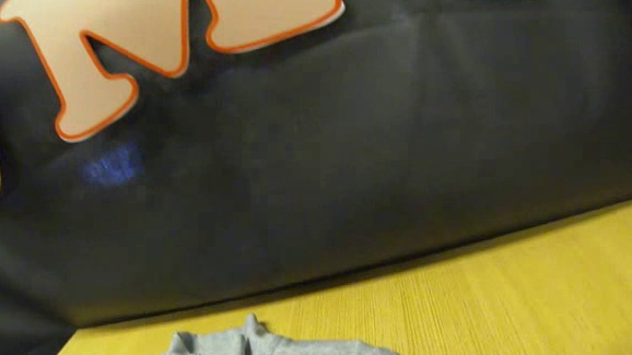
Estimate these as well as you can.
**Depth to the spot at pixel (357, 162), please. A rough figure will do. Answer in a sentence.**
In camera coordinates, the spot at pixel (357, 162) has a depth of 39 centimetres.

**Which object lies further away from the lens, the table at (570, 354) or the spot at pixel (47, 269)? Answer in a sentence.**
Of the table at (570, 354) and the spot at pixel (47, 269), the one farther from the camera is the spot at pixel (47, 269).

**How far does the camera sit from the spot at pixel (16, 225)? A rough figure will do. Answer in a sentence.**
The distance between the lens and the spot at pixel (16, 225) is 40 centimetres.

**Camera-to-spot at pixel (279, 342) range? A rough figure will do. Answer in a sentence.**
The spot at pixel (279, 342) sits 31 centimetres from the camera.

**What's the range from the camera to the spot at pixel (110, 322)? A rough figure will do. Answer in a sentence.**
The camera is separated from the spot at pixel (110, 322) by 49 centimetres.

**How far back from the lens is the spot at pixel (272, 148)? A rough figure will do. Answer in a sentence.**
The distance between the lens and the spot at pixel (272, 148) is 39 centimetres.

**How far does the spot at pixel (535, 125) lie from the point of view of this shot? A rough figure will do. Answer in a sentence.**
From the viewpoint of this photo, the spot at pixel (535, 125) is 37 centimetres away.

